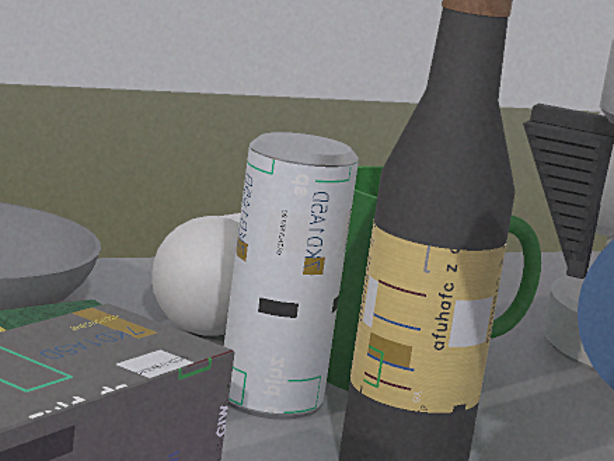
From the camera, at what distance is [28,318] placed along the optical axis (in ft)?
2.268

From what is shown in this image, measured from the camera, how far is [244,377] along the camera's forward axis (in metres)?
0.705

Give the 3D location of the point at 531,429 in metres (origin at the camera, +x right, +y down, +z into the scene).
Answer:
(0.115, 0.102, 0.741)

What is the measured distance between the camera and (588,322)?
0.518 metres

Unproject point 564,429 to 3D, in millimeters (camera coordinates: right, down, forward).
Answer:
(133, 103, 747)

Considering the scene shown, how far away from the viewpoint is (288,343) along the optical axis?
696 millimetres

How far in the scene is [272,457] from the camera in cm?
66.7

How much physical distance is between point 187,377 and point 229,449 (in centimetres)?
14.1

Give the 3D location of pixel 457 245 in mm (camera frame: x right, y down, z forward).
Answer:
(64, 7, 617)

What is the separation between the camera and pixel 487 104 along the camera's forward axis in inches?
24.32

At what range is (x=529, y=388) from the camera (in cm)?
79.9

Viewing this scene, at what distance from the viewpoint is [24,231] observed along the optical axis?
0.861m

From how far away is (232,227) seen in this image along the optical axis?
79.4cm

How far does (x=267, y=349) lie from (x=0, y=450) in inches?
9.74
